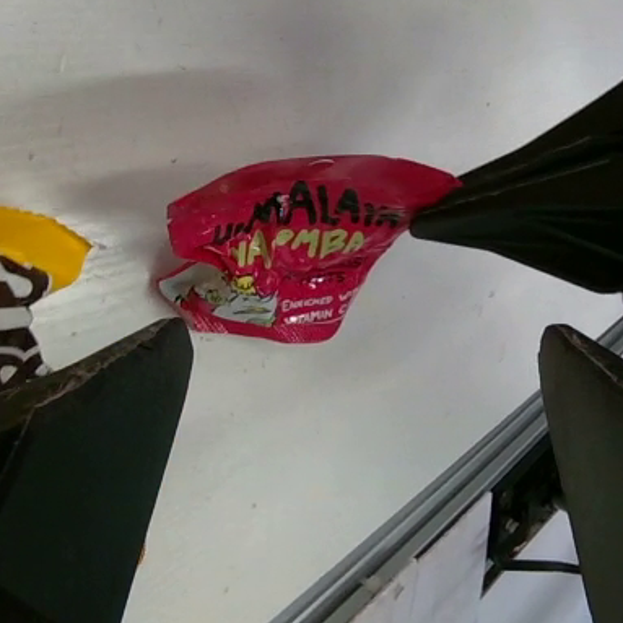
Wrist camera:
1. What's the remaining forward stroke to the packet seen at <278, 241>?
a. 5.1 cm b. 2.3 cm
a
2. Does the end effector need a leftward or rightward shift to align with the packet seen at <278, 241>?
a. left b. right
a
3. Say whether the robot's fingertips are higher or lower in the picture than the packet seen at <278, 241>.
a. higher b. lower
b
